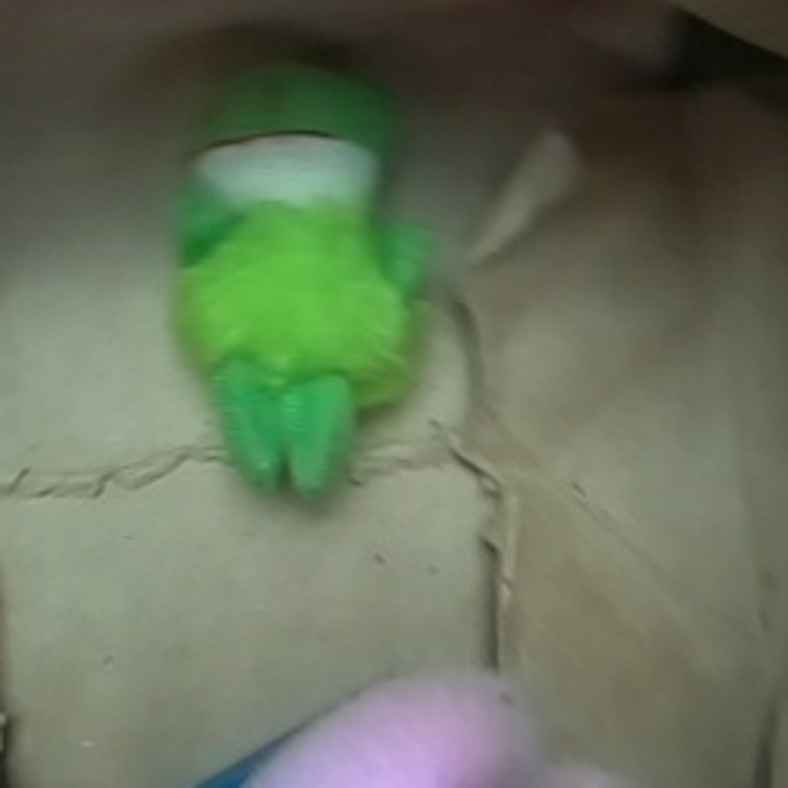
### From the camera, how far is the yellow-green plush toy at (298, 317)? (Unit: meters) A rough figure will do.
It's 0.18 meters away.

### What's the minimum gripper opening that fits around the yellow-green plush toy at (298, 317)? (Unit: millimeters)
Approximately 42 millimeters.

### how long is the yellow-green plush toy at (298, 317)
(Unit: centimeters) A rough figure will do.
My estimate is 7 centimeters.

